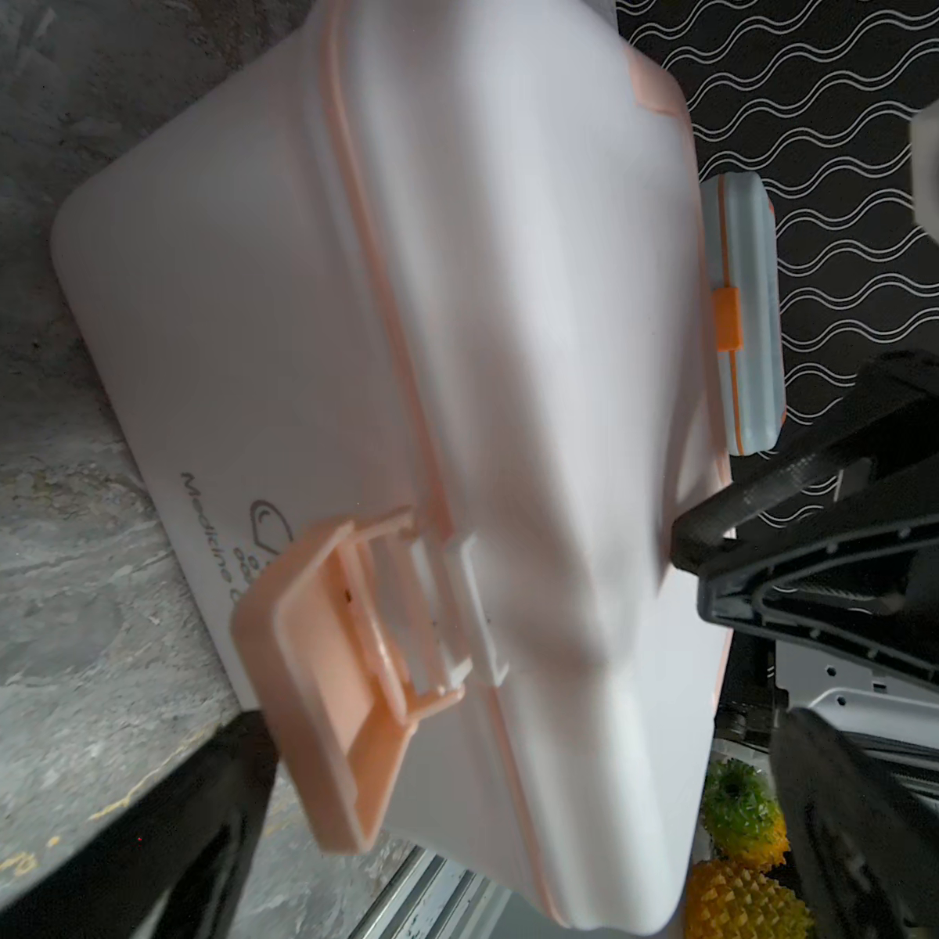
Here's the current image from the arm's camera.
To get the tool pointing straight at the peach latch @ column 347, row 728, which way do I go and by how much? Roughly is fine. Don't use digits.
Answer: Left three centimetres and up one centimetre
How far does the peach latch lie from the point of view of this shot? Roughly is fine. Don't use digits.
Answer: Nine centimetres
